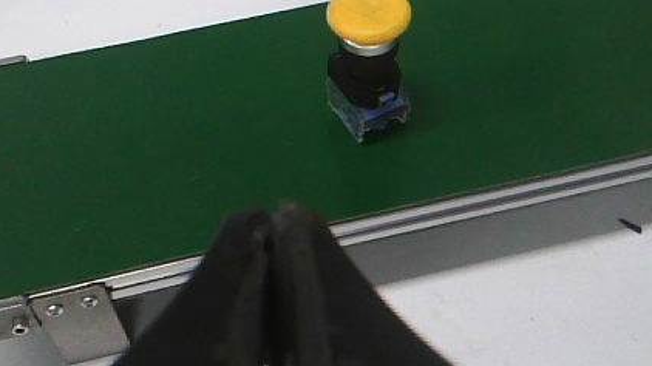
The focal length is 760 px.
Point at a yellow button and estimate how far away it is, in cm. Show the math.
Pixel: (370, 13)
Endpoints: (326, 13), (410, 13)
Apparent size = 410 − 326 = 84 px
Physical size ≈ 3.6 cm
Depth = focal length × physical size / apparent size = 760 × 3.6 / 84 = 32.6 cm
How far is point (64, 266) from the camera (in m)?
0.347
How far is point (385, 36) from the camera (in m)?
0.325
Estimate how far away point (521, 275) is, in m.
0.403
